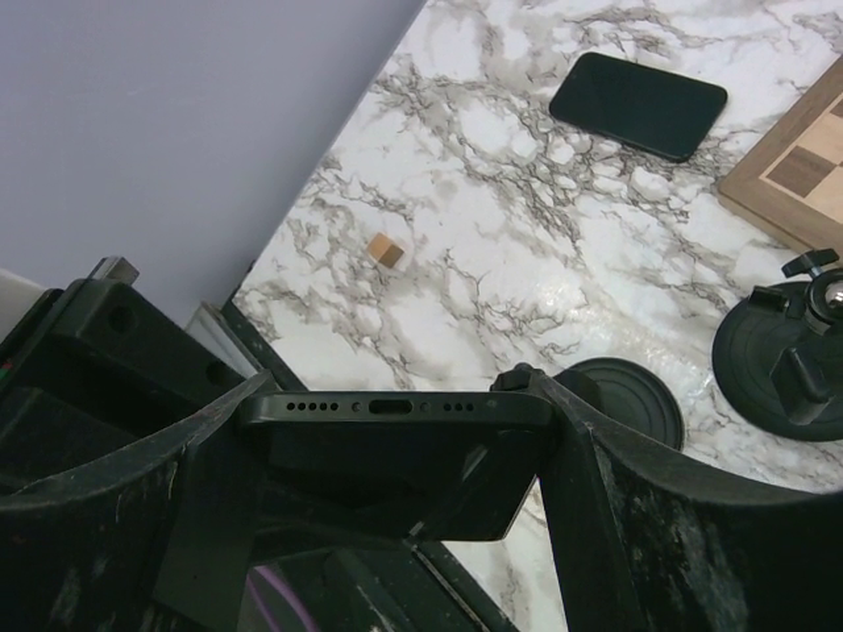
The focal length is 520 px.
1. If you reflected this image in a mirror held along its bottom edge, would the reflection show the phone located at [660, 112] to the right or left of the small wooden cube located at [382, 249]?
right
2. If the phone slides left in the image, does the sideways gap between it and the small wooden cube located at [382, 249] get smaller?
yes
